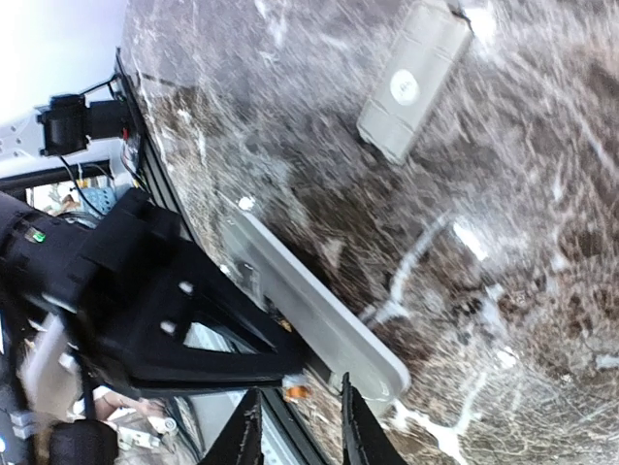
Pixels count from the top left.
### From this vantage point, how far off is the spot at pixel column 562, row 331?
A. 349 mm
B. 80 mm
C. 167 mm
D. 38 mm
B

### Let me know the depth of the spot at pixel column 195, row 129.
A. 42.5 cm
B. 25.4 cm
B

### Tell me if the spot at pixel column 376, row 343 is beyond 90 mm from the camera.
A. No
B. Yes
B

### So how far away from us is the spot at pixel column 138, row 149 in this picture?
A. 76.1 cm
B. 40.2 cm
B

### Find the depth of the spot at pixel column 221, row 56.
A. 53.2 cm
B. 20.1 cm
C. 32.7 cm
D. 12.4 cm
B

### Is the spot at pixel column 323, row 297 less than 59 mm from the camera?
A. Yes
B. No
B

